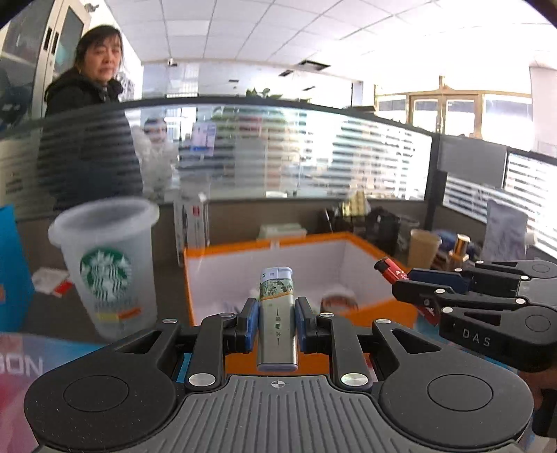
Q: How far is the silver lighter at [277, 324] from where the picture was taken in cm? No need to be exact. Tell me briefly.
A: 12 cm, roughly.
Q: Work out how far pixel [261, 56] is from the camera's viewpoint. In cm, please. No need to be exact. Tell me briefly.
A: 375 cm or so.
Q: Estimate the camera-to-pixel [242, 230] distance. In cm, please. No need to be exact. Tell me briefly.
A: About 56 cm.
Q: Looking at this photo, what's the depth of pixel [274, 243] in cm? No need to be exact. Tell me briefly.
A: 41 cm from the camera.
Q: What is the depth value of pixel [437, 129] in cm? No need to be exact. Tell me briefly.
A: About 358 cm from the camera.
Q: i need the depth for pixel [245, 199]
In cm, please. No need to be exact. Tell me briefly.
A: The depth is 54 cm.
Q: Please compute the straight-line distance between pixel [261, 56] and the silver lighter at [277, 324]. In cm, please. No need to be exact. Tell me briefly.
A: About 491 cm apart.
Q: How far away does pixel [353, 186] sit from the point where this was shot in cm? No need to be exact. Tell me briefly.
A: Pixel [353, 186] sits about 62 cm away.
